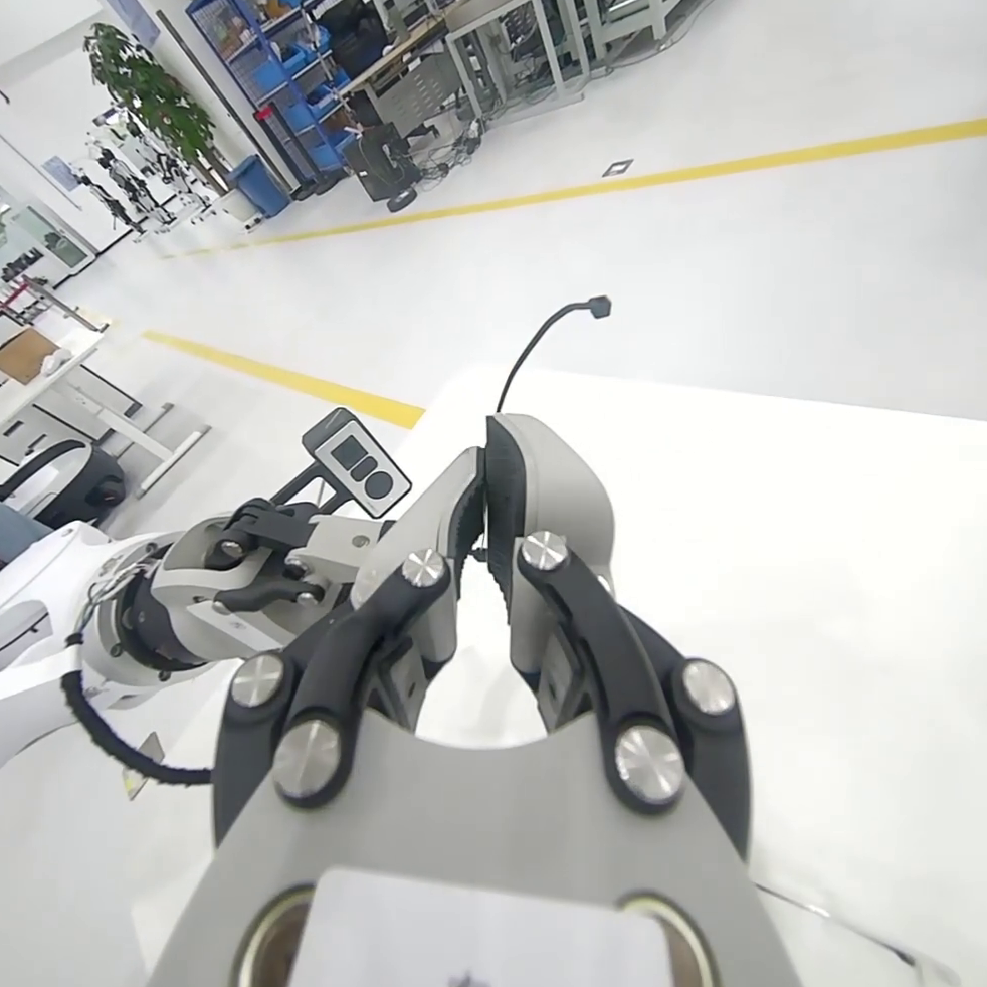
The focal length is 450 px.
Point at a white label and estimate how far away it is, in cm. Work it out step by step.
Location: (384, 940)
Edge pixels: (303, 938), (663, 938)
Span in pixels = 663 - 303 = 360 px
Real span ≈ 3.6 cm
Depth = focal length · real span / span in pixels = 450 · 3.6 / 360 = 4.5 cm
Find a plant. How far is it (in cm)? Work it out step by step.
Location: (143, 88)
Edge pixels: (143, 125), (182, 86)
Span in pixels = √((182 - 143)² + (125 - 86)²) = 55 px
Real span ≈ 50.6 cm
Depth = focal length · real span / span in pixels = 450 · 50.6 / 55 = 414.0 cm
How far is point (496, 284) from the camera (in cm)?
206.2
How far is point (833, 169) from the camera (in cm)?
155.2
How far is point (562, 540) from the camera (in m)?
0.087
